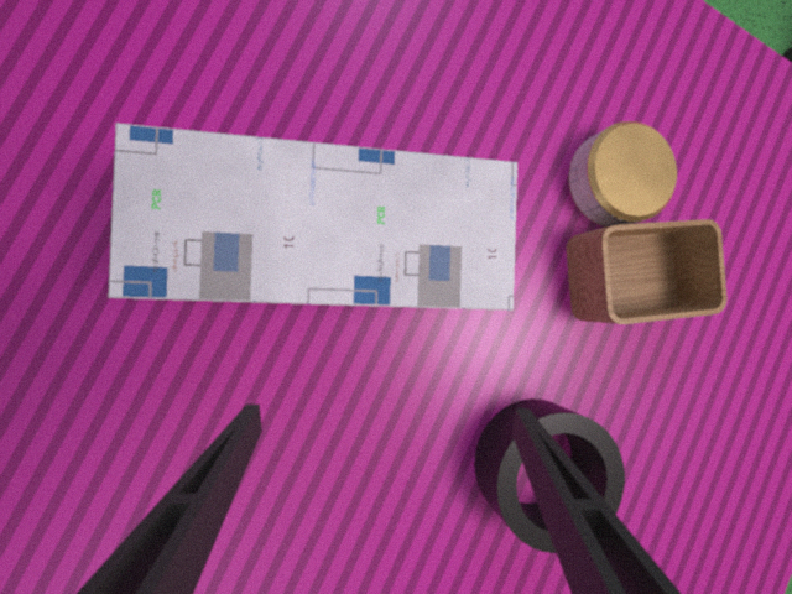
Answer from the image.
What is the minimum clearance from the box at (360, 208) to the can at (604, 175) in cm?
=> 11.5
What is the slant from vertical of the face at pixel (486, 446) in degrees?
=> 0
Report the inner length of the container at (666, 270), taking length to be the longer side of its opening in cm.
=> 10.2
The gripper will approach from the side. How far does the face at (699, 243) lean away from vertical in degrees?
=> 0
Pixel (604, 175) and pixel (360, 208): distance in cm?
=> 23.7
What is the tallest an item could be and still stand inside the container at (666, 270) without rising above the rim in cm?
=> 4.5
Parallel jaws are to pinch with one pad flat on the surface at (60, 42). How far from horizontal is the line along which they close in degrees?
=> 90
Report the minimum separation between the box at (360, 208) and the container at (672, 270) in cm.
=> 11.2
